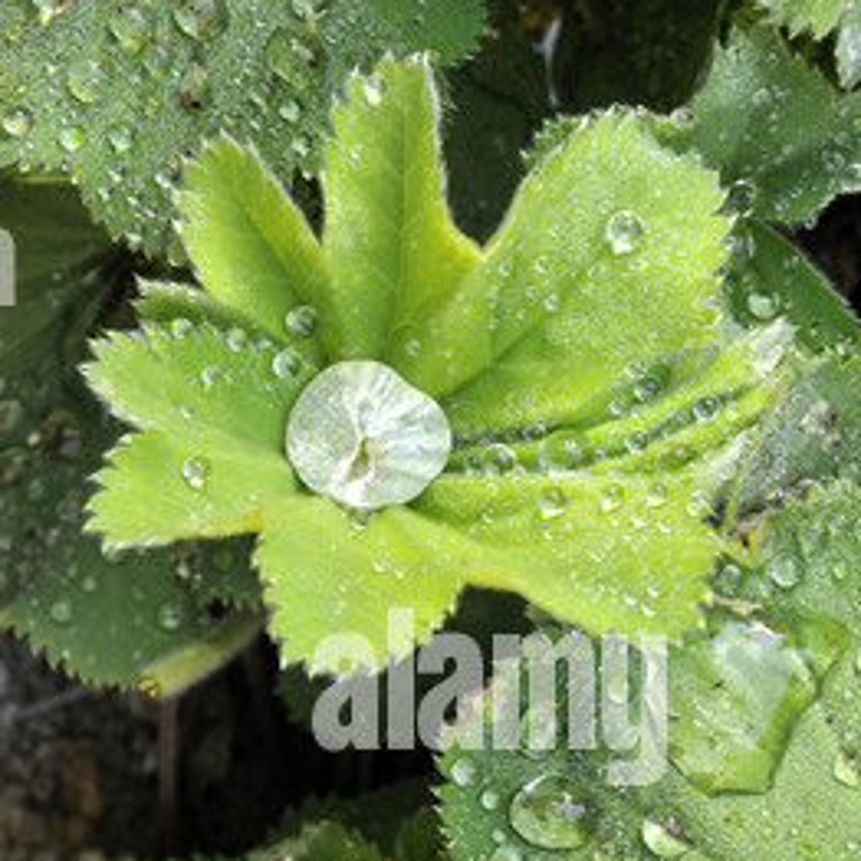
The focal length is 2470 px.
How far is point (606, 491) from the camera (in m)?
0.147
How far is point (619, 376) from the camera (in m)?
0.150
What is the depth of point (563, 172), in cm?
14.9
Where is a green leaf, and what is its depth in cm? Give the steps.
Pixel: (471, 343)
Edge pixels: (110, 402), (773, 363)
Span in the image = √((773 - 110)² + (402 - 363)²) = 664 px
Real span ≈ 4.0 cm
Depth = focal length × real span / span in the image = 2470 × 4.0 / 664 = 14.9 cm
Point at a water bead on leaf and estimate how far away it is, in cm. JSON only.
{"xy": [366, 435], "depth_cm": 15.0}
